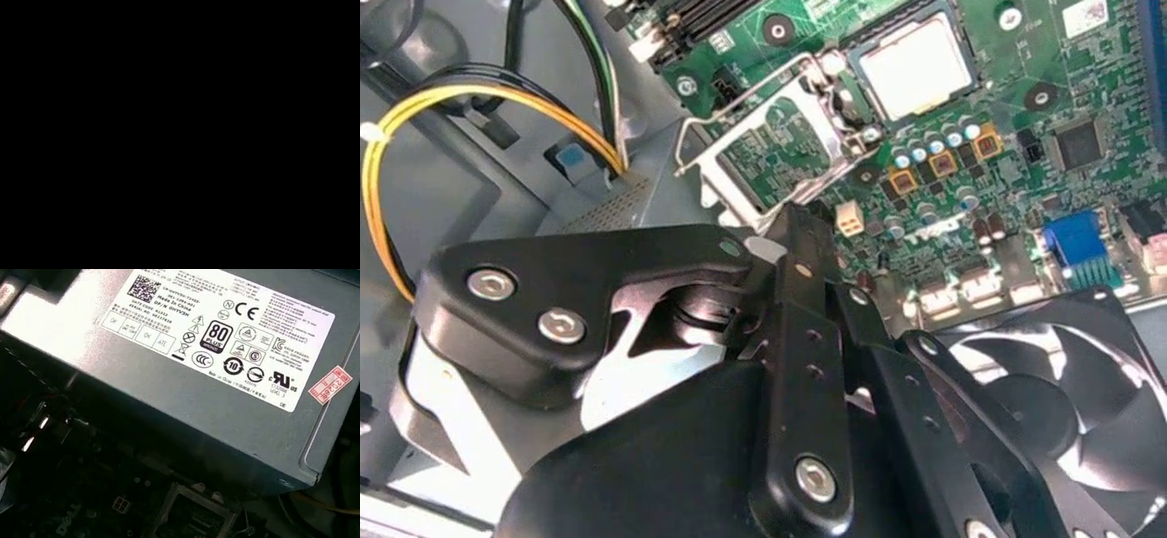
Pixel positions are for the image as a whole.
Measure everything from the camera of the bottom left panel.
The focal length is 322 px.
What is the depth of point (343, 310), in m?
0.12
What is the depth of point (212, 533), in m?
0.23
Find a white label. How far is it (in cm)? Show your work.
Location: (221, 324)
Opposite edges: (126, 282), (313, 364)
Span in the image = √((313 - 126)² + (364 - 282)²) = 204 px
True span ≈ 7.7 cm
Depth = focal length · true span / span in the image = 322 · 7.7 / 204 = 12.2 cm
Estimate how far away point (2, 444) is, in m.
0.16
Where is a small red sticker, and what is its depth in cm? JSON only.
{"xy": [330, 386], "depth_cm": 11.0}
